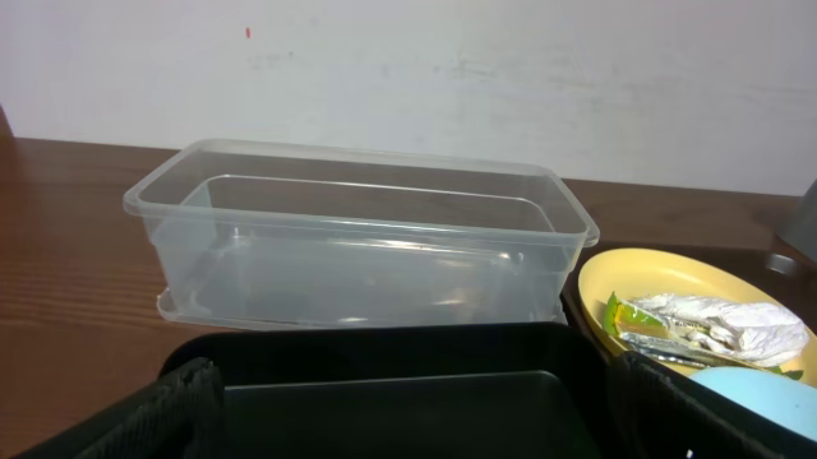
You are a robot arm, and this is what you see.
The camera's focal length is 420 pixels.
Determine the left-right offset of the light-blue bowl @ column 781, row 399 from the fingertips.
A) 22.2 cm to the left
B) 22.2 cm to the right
B)
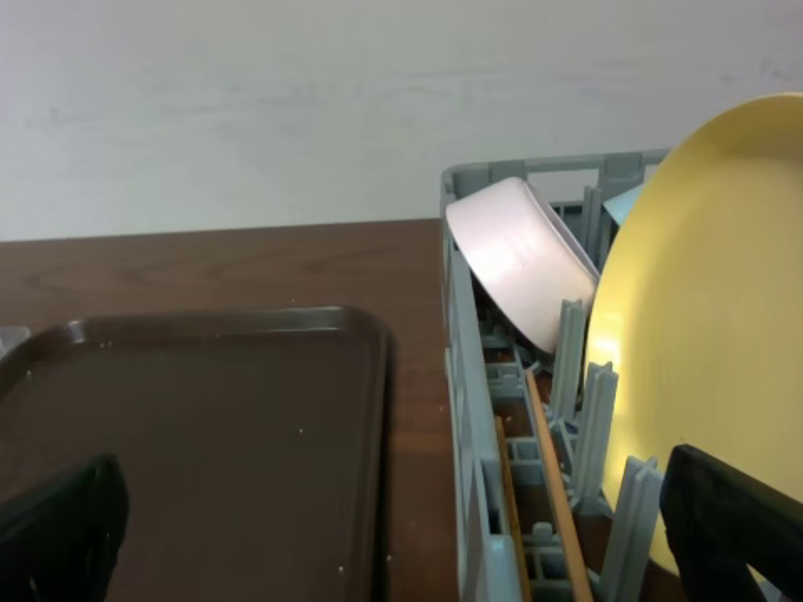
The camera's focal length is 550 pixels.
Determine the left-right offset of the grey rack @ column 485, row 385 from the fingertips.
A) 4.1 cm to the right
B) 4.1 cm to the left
A)
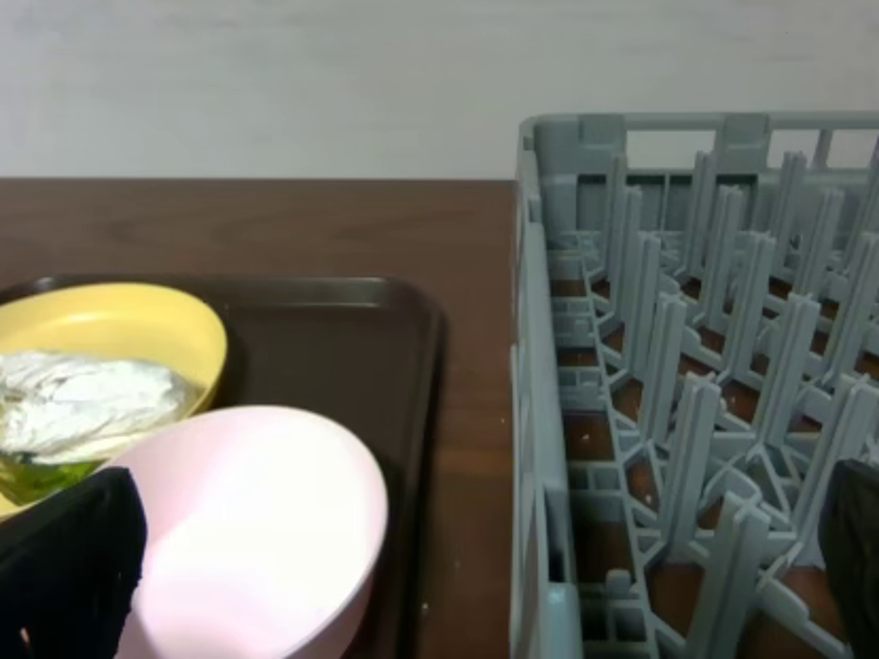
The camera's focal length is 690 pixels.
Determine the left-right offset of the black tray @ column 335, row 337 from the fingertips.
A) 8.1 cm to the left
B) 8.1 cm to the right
A)
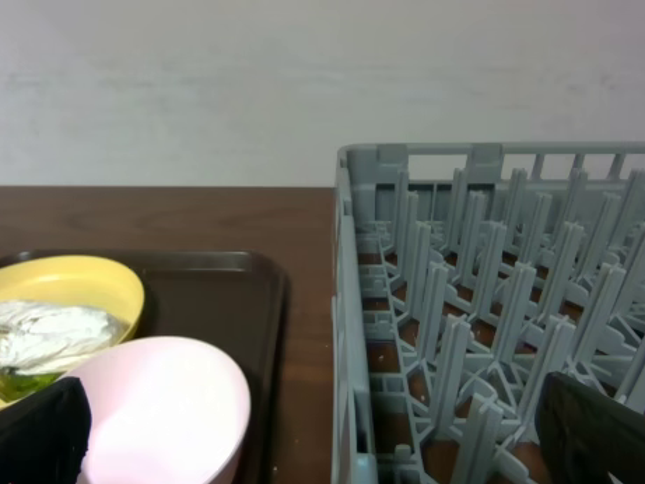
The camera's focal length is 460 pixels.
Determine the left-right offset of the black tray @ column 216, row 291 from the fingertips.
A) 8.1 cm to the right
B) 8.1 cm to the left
B)
